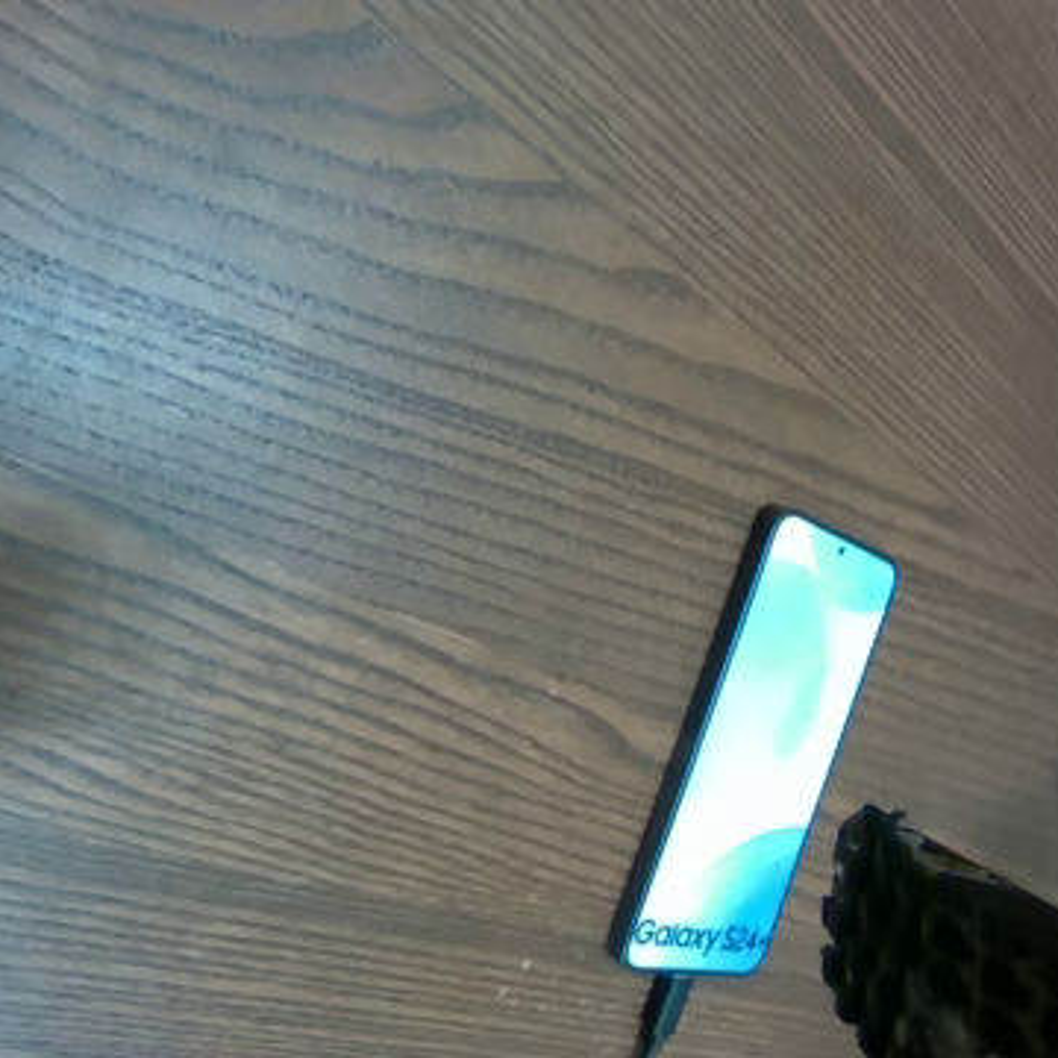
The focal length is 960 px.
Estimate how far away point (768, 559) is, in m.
0.303
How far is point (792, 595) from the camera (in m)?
0.310
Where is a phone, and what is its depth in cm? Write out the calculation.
Pixel: (812, 592)
Edge pixels: (676, 974), (834, 531)
Span in pixels = sqrt((834 - 676)**2 + (974 - 531)**2) = 470 px
True span ~ 15.6 cm
Depth = focal length * true span / span in pixels = 960 * 15.6 / 470 = 31.9 cm
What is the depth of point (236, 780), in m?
0.227
